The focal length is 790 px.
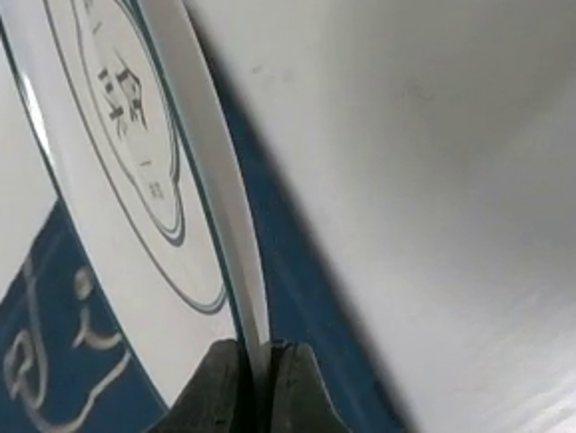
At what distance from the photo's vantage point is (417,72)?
0.959 feet

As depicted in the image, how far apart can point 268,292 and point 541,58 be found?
0.166 m

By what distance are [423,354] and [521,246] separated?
6.1 cm

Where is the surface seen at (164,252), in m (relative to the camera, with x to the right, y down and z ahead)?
(-0.033, 0.010, 0.210)

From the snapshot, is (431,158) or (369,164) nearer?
(431,158)

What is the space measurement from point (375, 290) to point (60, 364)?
0.308 metres

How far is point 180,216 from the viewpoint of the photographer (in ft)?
0.628

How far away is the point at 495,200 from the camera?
0.268 metres

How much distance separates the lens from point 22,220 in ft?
1.891

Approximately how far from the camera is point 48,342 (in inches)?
21.79

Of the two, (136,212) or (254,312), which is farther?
(136,212)

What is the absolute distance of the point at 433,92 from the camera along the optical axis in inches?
11.29

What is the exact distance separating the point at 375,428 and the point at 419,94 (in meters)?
0.134

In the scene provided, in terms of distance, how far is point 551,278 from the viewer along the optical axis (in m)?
0.253

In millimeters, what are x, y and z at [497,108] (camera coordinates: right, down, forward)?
(71, -36, 266)

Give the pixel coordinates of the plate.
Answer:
[108,86]

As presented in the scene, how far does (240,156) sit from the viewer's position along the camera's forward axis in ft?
1.234

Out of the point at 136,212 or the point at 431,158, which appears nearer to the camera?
the point at 136,212
